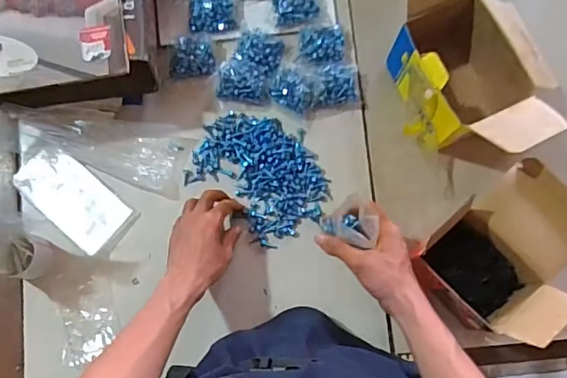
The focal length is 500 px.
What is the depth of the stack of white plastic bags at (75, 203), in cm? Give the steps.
Edge pixels: (28, 159), (118, 240)
Physical size ≈ 16.2 cm
Size in pixels = √((118 − 28)² + (240 − 159)²) = 121 px
Distance from the camera = focal length × physical size / size in pixels = 500 × 16.2 / 121 = 66.9 cm
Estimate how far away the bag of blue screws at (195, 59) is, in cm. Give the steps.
Edge pixels: (169, 62), (216, 62)
Physical size ≈ 6.4 cm
Size in pixels = 216 − 169 = 47 px
Distance from the camera = focal length × physical size / size in pixels = 500 × 6.4 / 47 = 68.1 cm
